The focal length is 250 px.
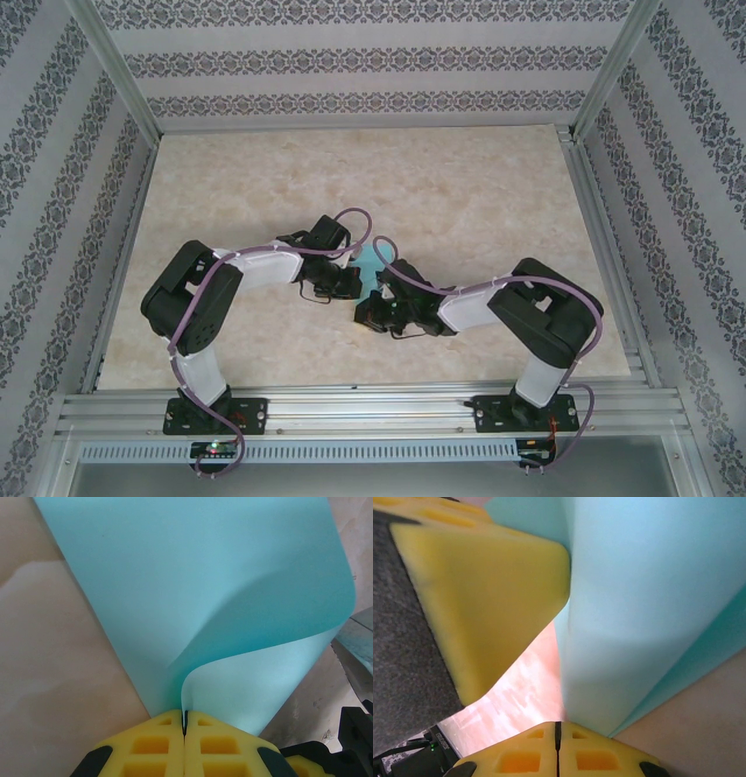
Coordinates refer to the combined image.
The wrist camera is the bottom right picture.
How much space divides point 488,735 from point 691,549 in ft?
0.581

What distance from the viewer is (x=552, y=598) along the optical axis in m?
0.062

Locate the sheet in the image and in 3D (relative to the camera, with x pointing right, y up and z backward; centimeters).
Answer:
(659, 580), at (2.0, 1.1, -5.0)

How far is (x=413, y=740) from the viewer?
349 mm

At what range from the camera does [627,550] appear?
0.174 ft

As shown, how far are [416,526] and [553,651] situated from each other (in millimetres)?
59

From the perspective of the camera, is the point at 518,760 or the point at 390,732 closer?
the point at 390,732

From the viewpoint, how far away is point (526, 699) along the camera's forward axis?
11.4 cm

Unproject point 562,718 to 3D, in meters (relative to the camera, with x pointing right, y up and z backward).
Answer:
(0.001, -0.031, -0.095)

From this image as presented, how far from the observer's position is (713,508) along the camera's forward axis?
40 millimetres

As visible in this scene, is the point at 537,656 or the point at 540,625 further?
the point at 537,656

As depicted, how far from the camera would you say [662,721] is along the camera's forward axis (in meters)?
0.060

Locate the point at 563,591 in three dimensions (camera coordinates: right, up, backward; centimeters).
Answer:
(0.1, 1.2, -6.6)

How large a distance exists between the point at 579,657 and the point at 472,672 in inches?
1.44

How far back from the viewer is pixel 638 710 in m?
0.065

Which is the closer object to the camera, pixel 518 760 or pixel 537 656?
pixel 518 760

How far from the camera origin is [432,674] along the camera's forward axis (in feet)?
0.149
